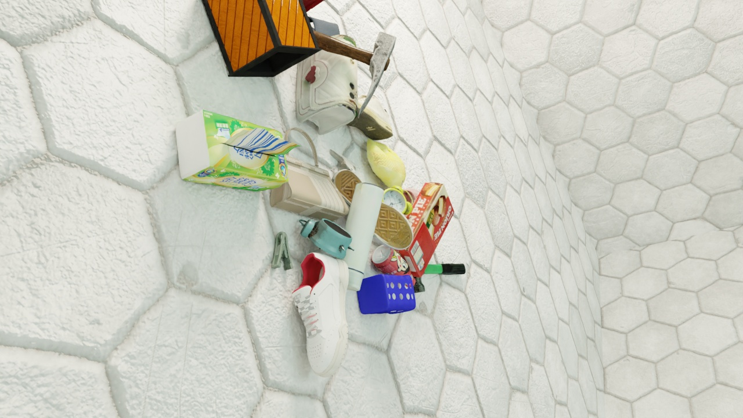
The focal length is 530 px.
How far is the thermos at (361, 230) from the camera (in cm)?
114.8
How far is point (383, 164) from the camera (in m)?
1.389
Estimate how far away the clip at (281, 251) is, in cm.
102.0
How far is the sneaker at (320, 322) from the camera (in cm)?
100.7
